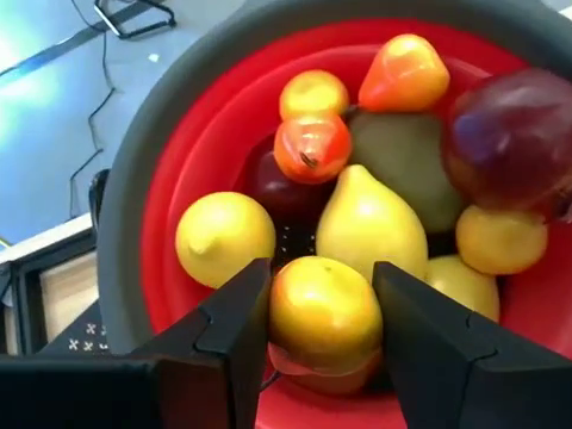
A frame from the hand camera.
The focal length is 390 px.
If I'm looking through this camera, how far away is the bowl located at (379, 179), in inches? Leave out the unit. 6
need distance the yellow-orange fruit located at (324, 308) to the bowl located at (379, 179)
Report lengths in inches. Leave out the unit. 3
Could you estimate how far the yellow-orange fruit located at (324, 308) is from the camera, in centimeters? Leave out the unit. 9
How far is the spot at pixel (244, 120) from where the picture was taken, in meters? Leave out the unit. 0.19
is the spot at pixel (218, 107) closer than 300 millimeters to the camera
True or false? True.
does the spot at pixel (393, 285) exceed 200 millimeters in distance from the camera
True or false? False.
